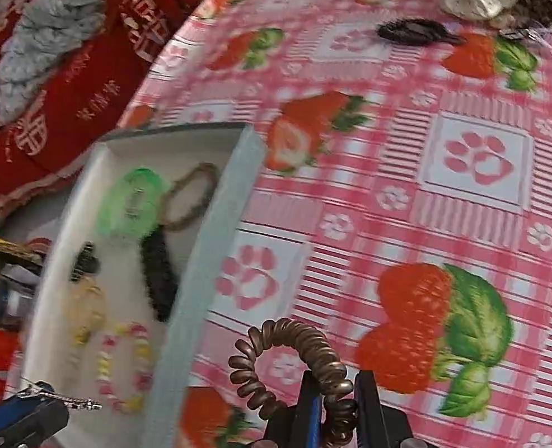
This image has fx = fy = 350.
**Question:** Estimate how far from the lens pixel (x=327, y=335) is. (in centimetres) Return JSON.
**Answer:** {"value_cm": 19.1}

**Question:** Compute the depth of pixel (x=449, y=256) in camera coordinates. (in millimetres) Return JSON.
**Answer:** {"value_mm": 182}

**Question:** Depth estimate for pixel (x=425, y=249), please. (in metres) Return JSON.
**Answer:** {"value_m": 0.189}

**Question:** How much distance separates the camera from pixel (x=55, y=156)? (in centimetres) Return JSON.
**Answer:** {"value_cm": 122.6}

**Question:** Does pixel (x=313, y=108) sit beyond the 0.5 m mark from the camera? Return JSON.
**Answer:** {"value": false}

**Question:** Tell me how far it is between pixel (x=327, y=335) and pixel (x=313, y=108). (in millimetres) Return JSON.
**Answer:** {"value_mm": 181}

